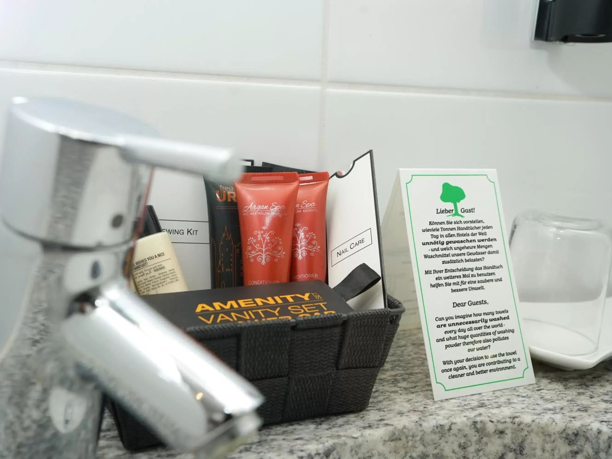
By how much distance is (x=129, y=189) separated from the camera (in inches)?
8.3

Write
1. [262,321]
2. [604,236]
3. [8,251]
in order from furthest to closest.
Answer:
1. [604,236]
2. [262,321]
3. [8,251]

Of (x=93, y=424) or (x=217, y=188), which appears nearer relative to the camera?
(x=93, y=424)

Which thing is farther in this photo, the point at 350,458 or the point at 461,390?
the point at 461,390

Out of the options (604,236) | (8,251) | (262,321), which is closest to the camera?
(8,251)

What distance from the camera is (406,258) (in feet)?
1.71

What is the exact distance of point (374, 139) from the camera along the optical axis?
1.72 feet

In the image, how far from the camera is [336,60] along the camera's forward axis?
495mm

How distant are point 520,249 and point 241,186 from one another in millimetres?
332

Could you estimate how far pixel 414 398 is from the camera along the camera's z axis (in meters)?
0.43

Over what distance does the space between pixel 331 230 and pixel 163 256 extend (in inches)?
5.9

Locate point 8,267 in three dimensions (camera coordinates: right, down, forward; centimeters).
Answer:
(-13, 2, 23)

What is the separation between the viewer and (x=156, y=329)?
20 centimetres

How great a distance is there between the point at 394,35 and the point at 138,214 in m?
0.37

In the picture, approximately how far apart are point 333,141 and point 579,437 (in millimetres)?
330

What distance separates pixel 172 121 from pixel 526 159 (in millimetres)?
388

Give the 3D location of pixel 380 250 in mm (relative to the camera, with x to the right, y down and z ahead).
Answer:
(58, 16, 400)

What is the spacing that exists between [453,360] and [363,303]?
97mm

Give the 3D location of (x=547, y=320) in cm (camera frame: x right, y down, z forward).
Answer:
(26, 10, 56)

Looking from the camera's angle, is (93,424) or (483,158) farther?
(483,158)

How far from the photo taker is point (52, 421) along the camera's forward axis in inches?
9.5

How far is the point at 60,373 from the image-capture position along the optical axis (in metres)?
0.23

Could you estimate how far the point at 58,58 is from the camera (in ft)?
1.39
